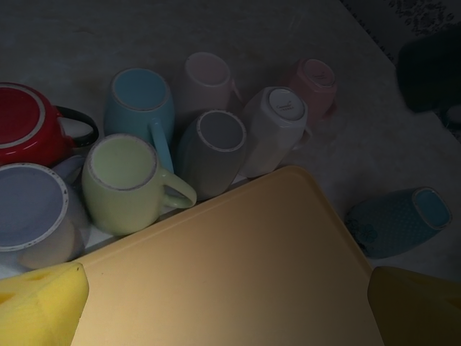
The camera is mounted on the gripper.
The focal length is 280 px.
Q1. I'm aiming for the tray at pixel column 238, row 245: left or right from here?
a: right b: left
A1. a

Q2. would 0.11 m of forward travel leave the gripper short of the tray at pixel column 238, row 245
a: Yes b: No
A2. a

